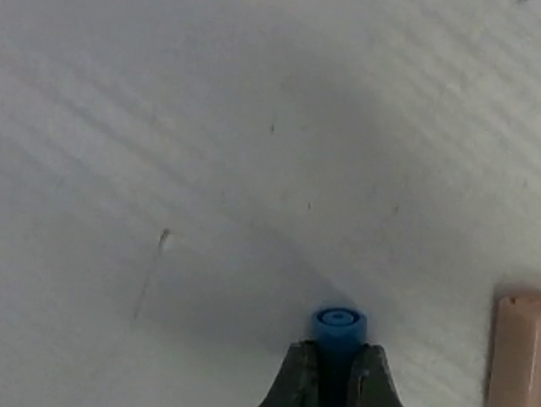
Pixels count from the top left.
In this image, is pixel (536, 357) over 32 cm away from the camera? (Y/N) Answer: N.
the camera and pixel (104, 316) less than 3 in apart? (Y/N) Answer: N.
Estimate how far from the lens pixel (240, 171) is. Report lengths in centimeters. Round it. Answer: It's about 14 cm away.
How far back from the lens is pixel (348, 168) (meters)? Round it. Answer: About 0.14 m.
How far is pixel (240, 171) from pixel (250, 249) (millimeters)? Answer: They're about 17 mm apart.
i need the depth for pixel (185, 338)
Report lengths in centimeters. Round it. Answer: Roughly 15 cm.
